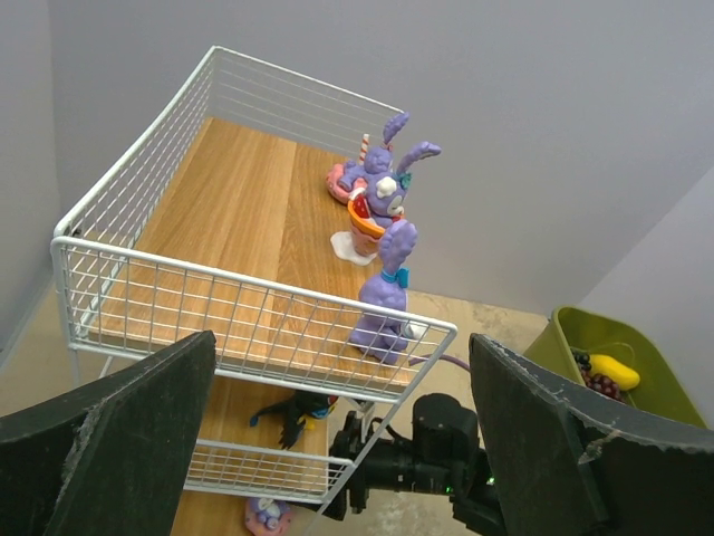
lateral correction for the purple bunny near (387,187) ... right
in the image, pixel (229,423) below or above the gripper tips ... below
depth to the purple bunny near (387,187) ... 0.302 metres
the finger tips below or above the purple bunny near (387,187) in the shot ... below
